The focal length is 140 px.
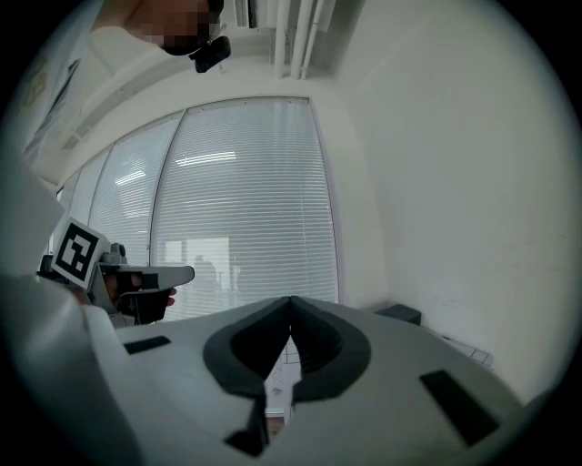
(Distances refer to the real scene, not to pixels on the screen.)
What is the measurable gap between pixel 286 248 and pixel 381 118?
0.88 metres

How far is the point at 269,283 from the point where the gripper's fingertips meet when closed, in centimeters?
58.3

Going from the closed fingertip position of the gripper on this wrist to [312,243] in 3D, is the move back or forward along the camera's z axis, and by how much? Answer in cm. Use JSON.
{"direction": "forward", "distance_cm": 58.3}

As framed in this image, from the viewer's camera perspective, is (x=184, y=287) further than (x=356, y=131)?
No

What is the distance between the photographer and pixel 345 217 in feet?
2.26

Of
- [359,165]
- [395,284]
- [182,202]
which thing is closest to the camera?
[395,284]

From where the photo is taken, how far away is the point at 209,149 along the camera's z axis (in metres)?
0.72

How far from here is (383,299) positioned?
2.080 feet

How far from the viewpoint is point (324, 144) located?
2.484ft

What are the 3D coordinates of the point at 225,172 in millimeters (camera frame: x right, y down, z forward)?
(-372, -331, 702)

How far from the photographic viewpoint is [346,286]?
63.3 centimetres

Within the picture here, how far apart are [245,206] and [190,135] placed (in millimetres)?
732

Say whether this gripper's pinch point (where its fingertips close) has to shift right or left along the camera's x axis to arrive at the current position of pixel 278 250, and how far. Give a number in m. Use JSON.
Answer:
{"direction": "left", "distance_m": 0.057}

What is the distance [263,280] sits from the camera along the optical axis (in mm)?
642

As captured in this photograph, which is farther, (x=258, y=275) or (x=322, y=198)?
(x=322, y=198)

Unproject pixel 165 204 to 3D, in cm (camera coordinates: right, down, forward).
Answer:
(-74.9, -15.8, 64.3)

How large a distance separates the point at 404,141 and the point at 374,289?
0.75m

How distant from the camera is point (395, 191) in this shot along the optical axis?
22.33 inches

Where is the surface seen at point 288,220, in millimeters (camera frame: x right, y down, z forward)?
(-15, -52, 695)

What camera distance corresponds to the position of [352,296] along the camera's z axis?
0.63 meters

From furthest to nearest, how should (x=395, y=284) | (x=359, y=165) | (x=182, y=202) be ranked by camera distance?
(x=359, y=165)
(x=182, y=202)
(x=395, y=284)

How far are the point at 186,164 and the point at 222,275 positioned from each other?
71.5 cm

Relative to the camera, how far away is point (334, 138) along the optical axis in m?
0.77

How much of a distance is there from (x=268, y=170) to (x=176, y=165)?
62.1cm

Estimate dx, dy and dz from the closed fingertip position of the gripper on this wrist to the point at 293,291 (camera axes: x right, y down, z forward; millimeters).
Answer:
(15, 249, 542)

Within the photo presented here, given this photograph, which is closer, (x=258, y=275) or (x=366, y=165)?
(x=258, y=275)

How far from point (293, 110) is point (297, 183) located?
0.63 m
